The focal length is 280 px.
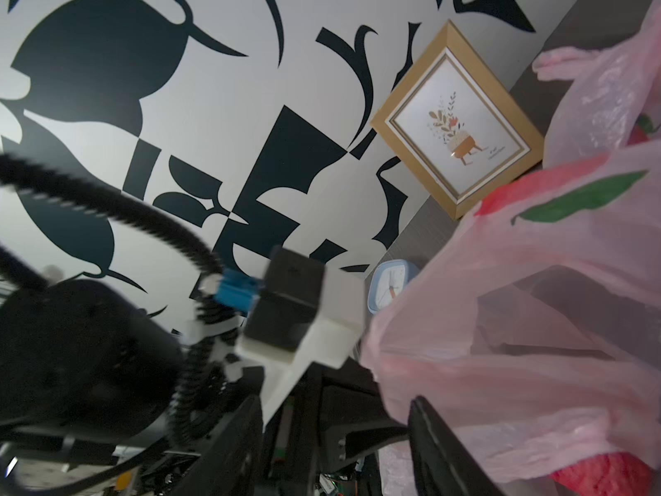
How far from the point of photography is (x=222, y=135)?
467 mm

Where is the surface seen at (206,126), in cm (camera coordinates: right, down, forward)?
(-19.9, -18.2, 45.6)

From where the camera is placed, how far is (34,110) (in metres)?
0.413

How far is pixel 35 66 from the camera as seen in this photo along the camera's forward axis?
390 millimetres

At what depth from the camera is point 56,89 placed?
1.328 ft

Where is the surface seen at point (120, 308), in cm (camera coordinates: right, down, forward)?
(-9.7, 2.6, 13.3)

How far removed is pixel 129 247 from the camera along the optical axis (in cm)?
53.5

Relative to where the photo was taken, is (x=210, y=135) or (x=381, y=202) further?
(x=381, y=202)

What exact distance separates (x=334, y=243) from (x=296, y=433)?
1.535ft

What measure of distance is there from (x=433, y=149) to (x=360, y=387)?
325mm

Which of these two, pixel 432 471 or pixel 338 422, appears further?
pixel 338 422

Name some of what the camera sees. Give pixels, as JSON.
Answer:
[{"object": "apple", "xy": [601, 477]}]

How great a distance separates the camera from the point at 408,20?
0.423 metres

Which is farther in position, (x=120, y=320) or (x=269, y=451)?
(x=120, y=320)

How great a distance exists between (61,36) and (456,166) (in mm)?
551

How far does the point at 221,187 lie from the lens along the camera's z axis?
0.509 meters

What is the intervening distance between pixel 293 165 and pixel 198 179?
16.5cm

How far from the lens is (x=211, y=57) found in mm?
415
